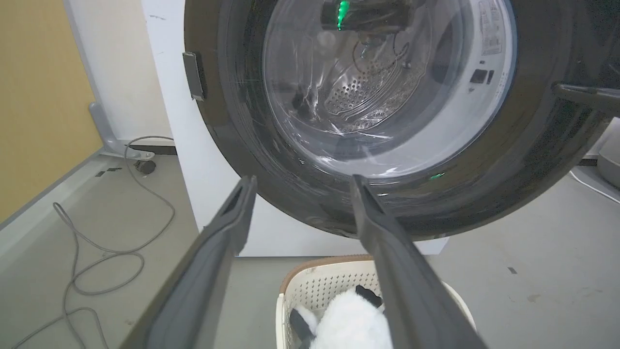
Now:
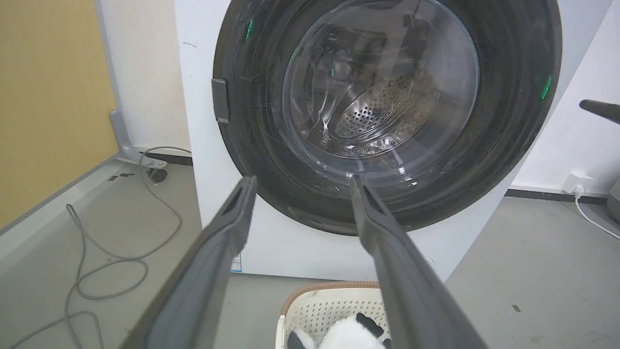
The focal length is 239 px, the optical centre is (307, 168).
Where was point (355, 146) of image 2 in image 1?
[345, 121]
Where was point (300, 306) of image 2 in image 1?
[299, 283]
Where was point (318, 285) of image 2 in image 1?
[316, 261]
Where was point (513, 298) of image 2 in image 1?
[509, 260]
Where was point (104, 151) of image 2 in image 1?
[88, 147]
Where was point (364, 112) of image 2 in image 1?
[353, 86]
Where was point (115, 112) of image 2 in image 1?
[94, 105]
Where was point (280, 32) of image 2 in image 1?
out of view
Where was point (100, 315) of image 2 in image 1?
[99, 310]
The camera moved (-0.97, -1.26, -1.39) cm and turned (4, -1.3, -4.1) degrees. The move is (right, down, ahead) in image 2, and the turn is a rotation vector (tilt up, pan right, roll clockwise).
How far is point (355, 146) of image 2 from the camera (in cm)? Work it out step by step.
In image 1: (345, 121)
Lens distortion: small
With the camera's turn undone = (345, 121) rotated by (-4, 1.3, 4.1) degrees = (353, 141)
Disparity in y = 141 - 146 = -5 px, too small to triangulate
Depth: about 47.5 cm
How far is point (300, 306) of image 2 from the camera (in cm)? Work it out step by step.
In image 1: (299, 283)
Lens distortion: small
With the camera's turn undone = (299, 283) rotated by (-4, 1.3, 4.1) degrees = (295, 303)
Disparity in x = 295 - 300 = -5 px, too small to triangulate
Depth: about 46.0 cm
